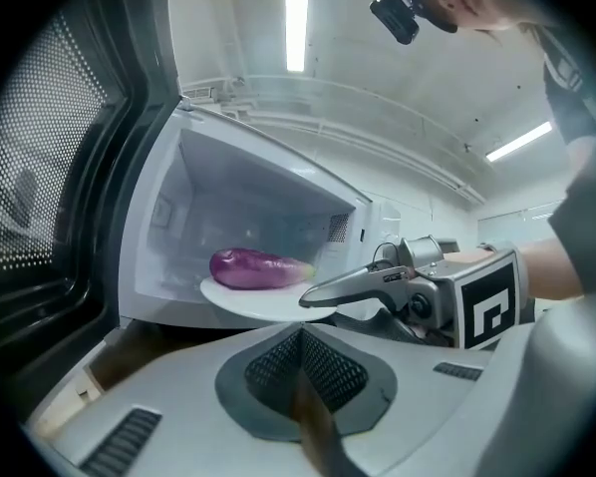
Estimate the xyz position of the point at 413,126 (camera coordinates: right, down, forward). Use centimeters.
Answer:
(194.1, -196.7, 185.3)

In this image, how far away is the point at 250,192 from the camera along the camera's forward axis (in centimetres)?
32.8

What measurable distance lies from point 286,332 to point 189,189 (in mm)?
335

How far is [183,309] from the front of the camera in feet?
0.418

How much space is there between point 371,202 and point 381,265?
0.586ft

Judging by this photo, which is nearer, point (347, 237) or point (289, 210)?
point (347, 237)

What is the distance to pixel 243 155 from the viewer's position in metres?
0.164

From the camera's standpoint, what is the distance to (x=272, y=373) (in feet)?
0.217

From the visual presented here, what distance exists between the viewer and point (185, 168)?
192 mm

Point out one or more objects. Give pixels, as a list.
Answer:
- plate (269,301)
- eggplant (254,269)

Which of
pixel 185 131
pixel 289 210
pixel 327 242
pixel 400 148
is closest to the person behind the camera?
pixel 185 131

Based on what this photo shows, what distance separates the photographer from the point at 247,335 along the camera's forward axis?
0.079 metres

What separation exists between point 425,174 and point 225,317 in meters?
3.159

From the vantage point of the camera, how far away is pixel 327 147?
237.8 cm

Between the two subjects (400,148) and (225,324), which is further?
(400,148)

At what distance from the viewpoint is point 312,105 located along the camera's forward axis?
2012mm

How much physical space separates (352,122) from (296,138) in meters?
0.997

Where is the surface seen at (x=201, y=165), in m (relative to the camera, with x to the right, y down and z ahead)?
(-0.145, -0.112, 0.196)
